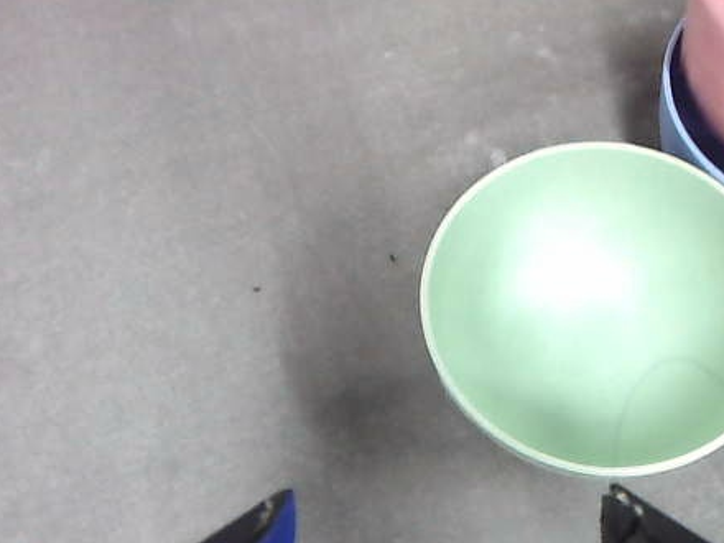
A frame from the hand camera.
<question>which way from the jaws is the green bowl at 604,293 in the image, right or left?</question>
<answer>right</answer>
<question>Would the gripper's fingertips pass the green bowl at 604,293 on a forward move of 44 cm?</question>
<answer>yep</answer>
